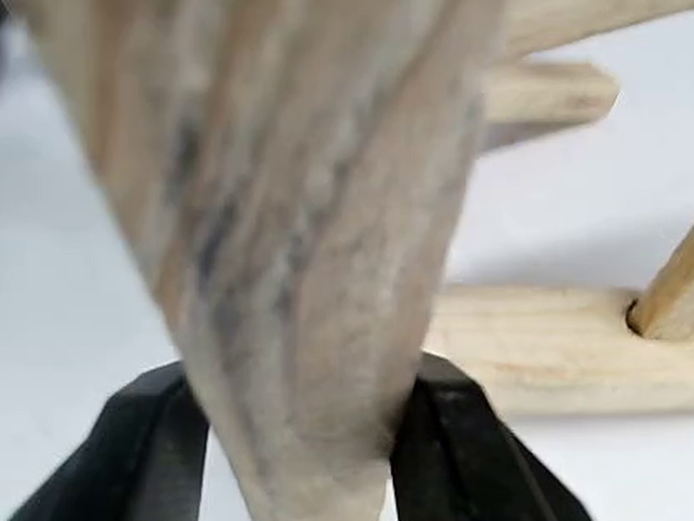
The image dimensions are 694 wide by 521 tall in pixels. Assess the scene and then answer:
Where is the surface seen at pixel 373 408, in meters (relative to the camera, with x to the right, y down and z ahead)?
(0.004, 0.022, 0.072)

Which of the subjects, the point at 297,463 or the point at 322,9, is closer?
the point at 322,9

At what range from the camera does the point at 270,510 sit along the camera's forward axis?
0.289 feet

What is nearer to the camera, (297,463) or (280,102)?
(280,102)

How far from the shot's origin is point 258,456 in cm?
7.4

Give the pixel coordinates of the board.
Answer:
(287, 200)

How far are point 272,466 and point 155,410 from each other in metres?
0.021

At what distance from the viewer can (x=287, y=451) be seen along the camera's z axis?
0.074m

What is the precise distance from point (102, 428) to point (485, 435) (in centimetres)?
5.0

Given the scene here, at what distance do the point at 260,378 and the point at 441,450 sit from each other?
0.025m

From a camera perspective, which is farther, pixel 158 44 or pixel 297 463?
pixel 297 463

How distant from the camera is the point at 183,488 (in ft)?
0.224

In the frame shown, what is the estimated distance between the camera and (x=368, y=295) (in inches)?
2.36

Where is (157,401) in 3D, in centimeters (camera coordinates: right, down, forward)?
(-2.6, 1.9, 6.7)

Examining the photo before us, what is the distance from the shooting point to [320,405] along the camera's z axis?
0.069 meters

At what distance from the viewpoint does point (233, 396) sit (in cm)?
6.6

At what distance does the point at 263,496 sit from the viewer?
84mm
